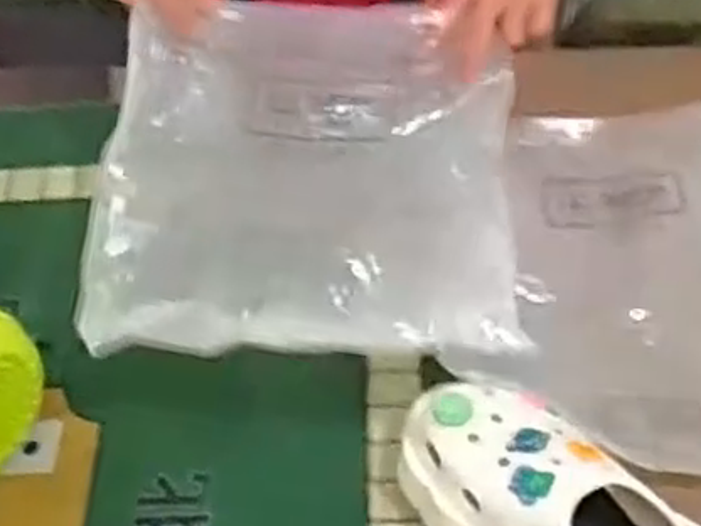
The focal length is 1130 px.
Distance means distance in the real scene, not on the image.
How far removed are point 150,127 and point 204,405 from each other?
0.217 metres

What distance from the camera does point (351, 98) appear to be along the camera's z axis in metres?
0.880

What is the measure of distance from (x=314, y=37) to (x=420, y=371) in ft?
0.900

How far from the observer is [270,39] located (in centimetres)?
88.3

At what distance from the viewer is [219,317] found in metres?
0.749

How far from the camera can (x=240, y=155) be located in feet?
2.856

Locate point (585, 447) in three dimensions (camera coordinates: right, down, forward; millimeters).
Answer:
(149, 116, 713)

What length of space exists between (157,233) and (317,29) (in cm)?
22.4

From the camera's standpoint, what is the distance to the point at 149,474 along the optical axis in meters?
0.812

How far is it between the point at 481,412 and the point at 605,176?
0.309 metres

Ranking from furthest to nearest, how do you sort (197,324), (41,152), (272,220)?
1. (41,152)
2. (272,220)
3. (197,324)

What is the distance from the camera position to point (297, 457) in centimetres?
81.5

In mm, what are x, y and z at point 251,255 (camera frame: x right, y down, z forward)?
(-68, -6, 785)

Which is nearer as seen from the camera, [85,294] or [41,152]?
[85,294]

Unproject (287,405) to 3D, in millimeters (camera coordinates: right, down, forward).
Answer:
(-46, 104, 833)

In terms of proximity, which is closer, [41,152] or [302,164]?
[302,164]

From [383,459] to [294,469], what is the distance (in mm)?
65

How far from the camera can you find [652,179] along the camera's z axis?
3.091ft

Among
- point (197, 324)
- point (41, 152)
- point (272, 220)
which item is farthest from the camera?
point (41, 152)

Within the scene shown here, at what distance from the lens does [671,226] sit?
914mm

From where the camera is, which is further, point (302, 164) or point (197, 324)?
point (302, 164)

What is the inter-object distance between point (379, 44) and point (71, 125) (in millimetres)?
301

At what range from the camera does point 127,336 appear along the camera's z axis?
728 mm
